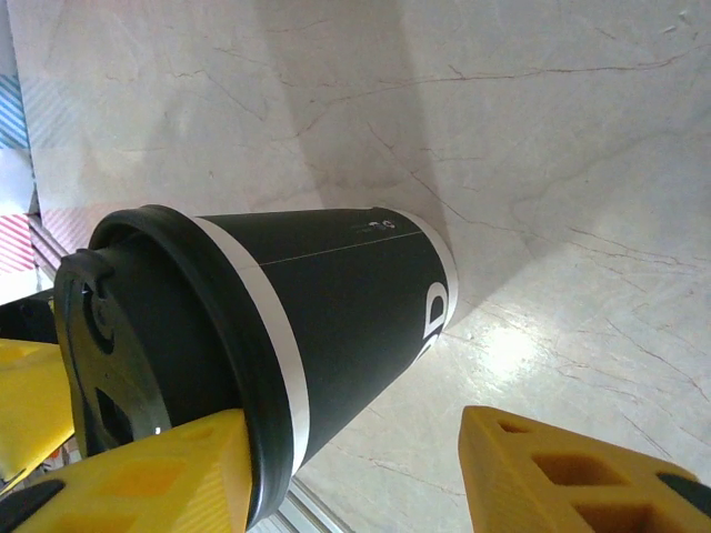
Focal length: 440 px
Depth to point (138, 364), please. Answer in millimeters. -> It's about 86 millimeters away.
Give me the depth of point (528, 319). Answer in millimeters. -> Roughly 159 millimeters from the viewpoint.
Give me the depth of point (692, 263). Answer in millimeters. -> The camera is 123 millimeters from point (692, 263).
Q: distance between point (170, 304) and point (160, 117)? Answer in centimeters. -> Close to 25.5 centimeters.
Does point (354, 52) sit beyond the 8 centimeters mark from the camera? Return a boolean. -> True
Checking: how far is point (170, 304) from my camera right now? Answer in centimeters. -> Its depth is about 8.8 centimeters.
